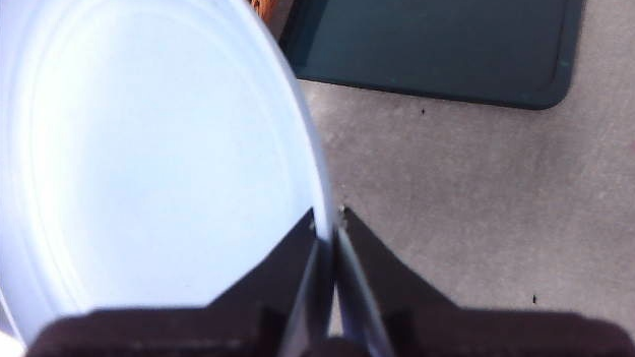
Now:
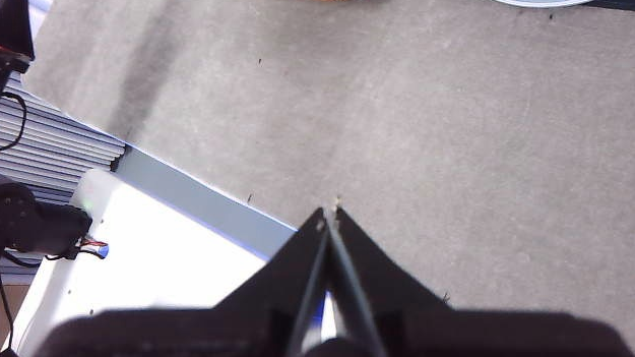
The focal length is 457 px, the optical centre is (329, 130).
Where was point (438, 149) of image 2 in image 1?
hidden
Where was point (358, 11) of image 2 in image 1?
hidden
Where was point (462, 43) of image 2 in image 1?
[344, 137]
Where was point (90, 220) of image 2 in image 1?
out of view
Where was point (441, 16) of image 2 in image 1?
[322, 111]
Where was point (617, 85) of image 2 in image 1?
[488, 178]
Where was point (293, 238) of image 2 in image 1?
on the gripper
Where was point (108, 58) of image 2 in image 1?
out of view
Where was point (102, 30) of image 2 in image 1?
out of view
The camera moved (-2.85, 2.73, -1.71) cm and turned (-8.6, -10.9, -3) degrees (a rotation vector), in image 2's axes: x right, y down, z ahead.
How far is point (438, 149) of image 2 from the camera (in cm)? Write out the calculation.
In image 1: hidden, so can't triangulate
Depth ≈ 39.9 cm
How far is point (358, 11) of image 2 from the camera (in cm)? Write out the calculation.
In image 1: hidden, so can't triangulate
Depth ≈ 47.8 cm
